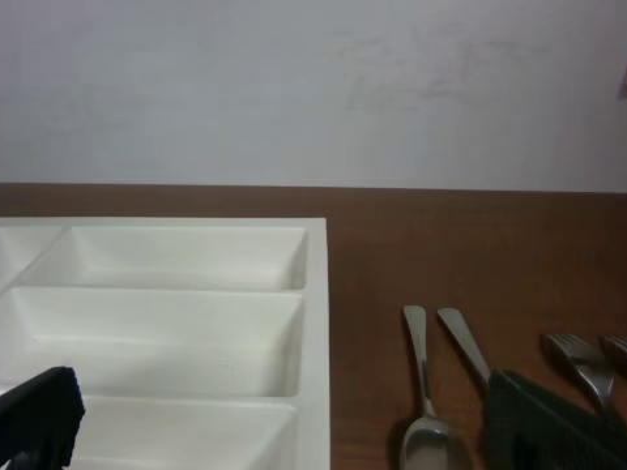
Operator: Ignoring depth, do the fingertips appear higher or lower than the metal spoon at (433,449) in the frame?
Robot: higher
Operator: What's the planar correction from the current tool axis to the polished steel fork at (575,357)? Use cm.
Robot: right: 21.7, down: 13.9
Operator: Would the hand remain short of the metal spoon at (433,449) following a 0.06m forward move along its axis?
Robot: yes
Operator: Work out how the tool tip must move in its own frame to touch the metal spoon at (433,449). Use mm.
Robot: right: 95, down: 157, forward: 109
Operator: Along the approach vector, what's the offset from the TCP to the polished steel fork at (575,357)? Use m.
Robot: 0.172
